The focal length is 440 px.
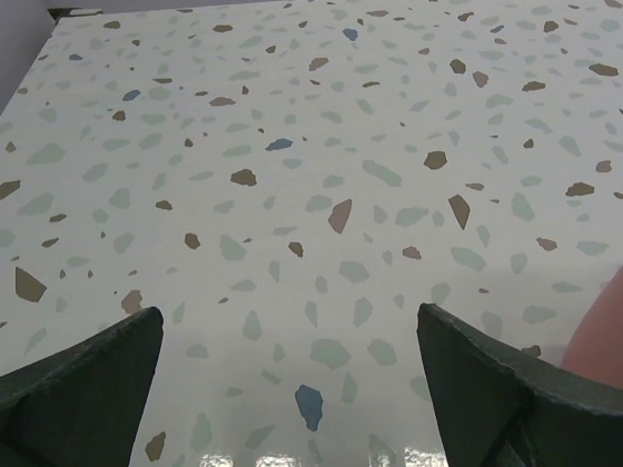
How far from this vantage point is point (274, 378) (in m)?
0.213

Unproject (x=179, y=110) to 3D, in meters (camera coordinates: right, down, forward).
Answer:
(-0.104, -0.097, 0.346)

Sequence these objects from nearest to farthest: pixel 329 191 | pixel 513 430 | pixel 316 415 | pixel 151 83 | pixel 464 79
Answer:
pixel 513 430 < pixel 316 415 < pixel 329 191 < pixel 464 79 < pixel 151 83

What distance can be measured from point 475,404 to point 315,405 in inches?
4.69

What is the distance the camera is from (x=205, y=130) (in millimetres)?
329

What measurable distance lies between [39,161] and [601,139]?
0.403 meters

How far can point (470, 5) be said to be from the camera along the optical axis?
41.2 centimetres

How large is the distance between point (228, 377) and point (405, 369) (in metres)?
0.088

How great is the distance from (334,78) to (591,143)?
0.195 m

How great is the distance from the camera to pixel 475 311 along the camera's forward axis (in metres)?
0.226

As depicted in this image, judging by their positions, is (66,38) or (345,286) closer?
(345,286)

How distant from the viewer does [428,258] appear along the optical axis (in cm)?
24.8

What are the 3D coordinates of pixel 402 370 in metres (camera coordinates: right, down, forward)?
(0.045, 0.068, 0.211)

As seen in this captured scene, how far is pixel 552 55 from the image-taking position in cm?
35.7

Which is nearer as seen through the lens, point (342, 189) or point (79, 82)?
point (342, 189)

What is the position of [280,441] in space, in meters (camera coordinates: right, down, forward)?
(-0.014, 0.095, 0.195)

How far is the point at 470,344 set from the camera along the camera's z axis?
105mm

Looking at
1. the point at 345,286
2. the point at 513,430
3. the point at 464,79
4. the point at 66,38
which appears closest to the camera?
the point at 513,430

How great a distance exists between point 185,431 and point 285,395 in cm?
4.9

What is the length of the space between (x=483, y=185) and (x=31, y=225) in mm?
296

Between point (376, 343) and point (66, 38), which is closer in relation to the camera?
point (376, 343)

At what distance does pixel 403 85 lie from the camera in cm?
34.6

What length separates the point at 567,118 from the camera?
1.018 feet
